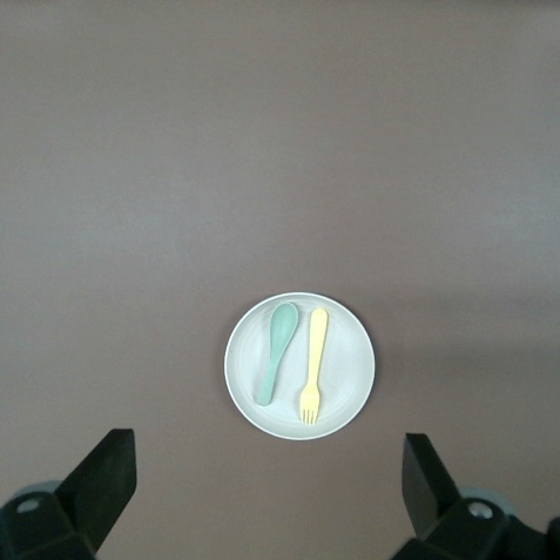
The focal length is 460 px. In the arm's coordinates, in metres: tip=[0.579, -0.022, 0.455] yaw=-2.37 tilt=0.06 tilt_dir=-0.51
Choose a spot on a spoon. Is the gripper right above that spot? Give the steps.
Spoon: at (285, 316)
Spot straight below the gripper: (297, 324)
Error right in the picture ≈ -0.016 m
Error up in the picture ≈ 0.011 m
Picture right, in the arm's axes = (cos(yaw), sin(yaw)) = (cos(-2.37), sin(-2.37)) = (-0.717, -0.697)
Picture up, in the arm's axes = (-sin(yaw), cos(yaw)) = (0.697, -0.717)
Move = error right * picture right + error up * picture up = -0.016 * (-0.717, -0.697) + 0.011 * (0.697, -0.717) = (0.019, 0.003) m
New position = tip + move = (0.579, -0.022) + (0.019, 0.003) = (0.598, -0.019) m
Distance to move = sqrt(0.019^2 + 0.003^2) = 0.019 m
Lined up (within 0.02 m)? 0.019 < 0.02, so yes
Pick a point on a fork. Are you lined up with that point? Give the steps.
Fork: at (319, 317)
Spot straight below the gripper: (297, 324)
Error right in the picture ≈ 0.030 m
Error up in the picture ≈ 0.009 m
Picture right, in the arm's axes = (cos(yaw), sin(yaw)) = (cos(-2.37), sin(-2.37)) = (-0.717, -0.697)
Picture up, in the arm's axes = (-sin(yaw), cos(yaw)) = (0.697, -0.717)
Move = error right * picture right + error up * picture up = 0.030 * (-0.717, -0.697) + 0.009 * (0.697, -0.717) = (-0.015, -0.027) m
New position = tip + move = (0.579, -0.022) + (-0.015, -0.027) = (0.564, -0.049) m
Distance to move = sqrt((-0.015)^2 + (-0.027)^2) = 0.031 m
Lined up (within 0.02 m)? 0.031 >= 0.02, so no
